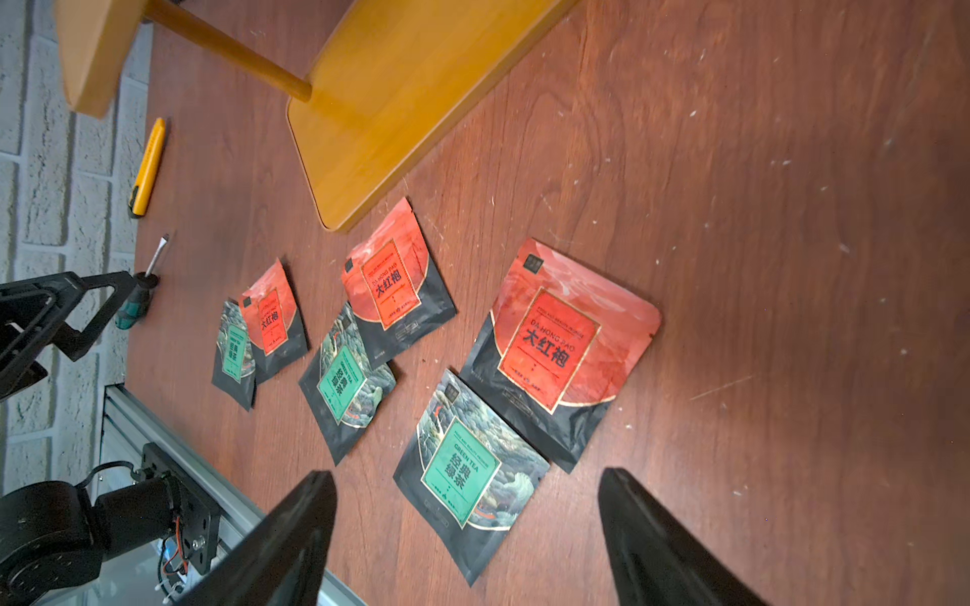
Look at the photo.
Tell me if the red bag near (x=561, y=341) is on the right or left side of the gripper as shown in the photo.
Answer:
right
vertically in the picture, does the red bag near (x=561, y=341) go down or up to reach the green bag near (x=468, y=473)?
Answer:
down
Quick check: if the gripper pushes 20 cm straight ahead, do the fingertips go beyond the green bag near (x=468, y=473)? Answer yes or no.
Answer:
yes
